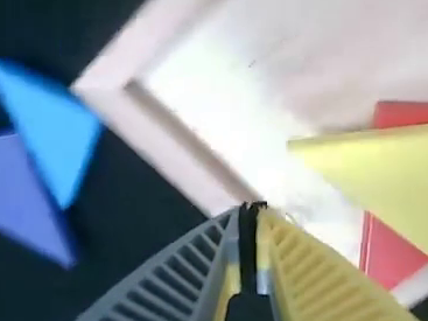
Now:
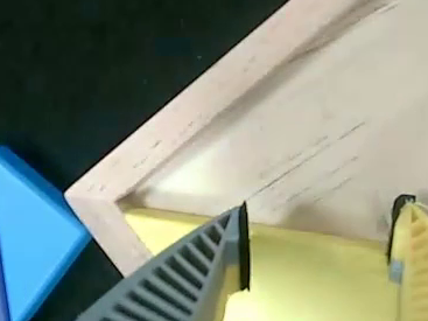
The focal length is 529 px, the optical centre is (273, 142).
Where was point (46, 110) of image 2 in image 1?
[34, 13]
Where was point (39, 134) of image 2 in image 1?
[33, 37]
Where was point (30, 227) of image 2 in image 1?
[48, 124]
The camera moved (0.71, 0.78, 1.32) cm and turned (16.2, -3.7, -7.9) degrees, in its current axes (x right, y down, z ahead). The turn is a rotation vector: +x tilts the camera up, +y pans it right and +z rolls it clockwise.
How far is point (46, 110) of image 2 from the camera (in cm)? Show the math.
Same point in image 1: (34, 13)
Lens distortion: small
With the camera's turn undone = (34, 13) rotated by (-16.2, 3.7, 7.9) degrees = (90, 139)
Parallax in x = 90 − 46 = 44 px
Pixels from centre = 90 − 273 = -183 px
Depth = (focal length × move right − pixels from centre × move ahead) / parallax = (529 × 0.71 − (-183) × 1.32) / 44 = (375.59 − (-241.56)) / 44 = 617.15 / 44 = 14.0 cm
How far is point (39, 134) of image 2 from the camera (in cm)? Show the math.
Same point in image 1: (33, 37)
Lens distortion: small
With the camera's turn undone = (33, 37) rotated by (-16.2, 3.7, 7.9) degrees = (84, 160)
Parallax in x = 84 − 39 = 45 px
Pixels from centre = 84 − 273 = -189 px
Depth = (focal length × move right − pixels from centre × move ahead) / parallax = (529 × 0.71 − (-189) × 1.32) / 45 = (375.59 − (-249.48)) / 45 = 625.07 / 45 = 13.9 cm
